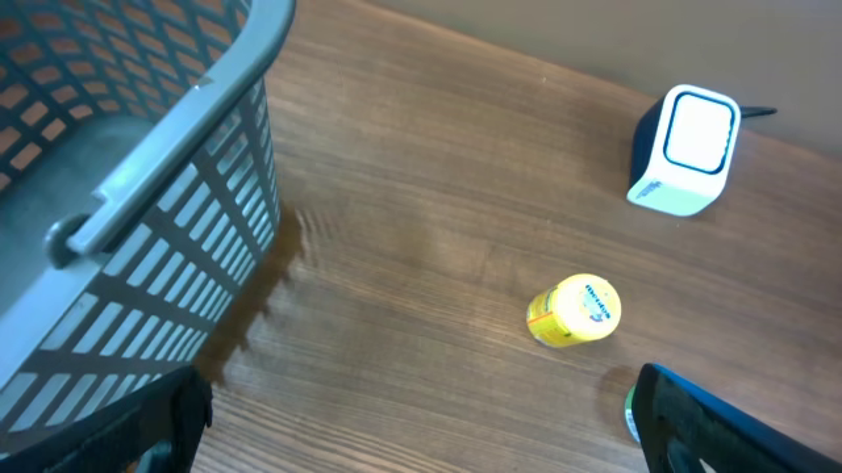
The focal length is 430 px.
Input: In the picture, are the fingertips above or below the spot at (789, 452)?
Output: Above
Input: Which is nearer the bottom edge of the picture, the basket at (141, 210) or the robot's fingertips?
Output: The robot's fingertips
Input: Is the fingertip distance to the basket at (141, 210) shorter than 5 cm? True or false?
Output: False
